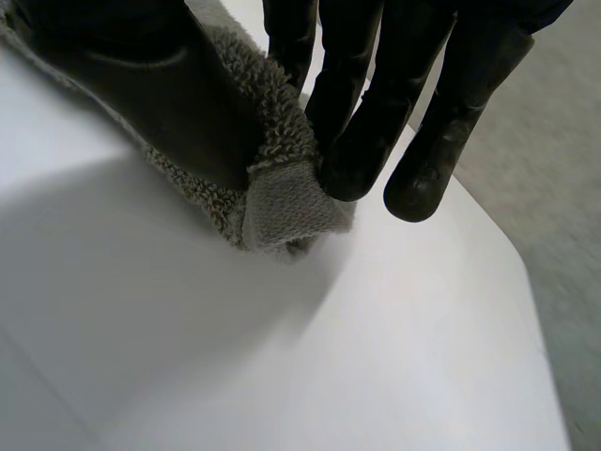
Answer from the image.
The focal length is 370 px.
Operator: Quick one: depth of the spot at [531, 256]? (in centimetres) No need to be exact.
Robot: The spot at [531, 256] sits about 54 centimetres away.
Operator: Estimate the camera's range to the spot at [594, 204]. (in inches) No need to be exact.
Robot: 19 inches or so.
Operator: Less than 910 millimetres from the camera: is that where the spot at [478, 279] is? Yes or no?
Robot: yes
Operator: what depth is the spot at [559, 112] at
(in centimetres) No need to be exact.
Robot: 47 centimetres from the camera.
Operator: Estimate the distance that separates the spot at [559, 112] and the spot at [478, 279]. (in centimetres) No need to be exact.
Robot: Looks like 27 centimetres.
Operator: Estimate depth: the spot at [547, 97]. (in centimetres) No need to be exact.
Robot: 47 centimetres from the camera.
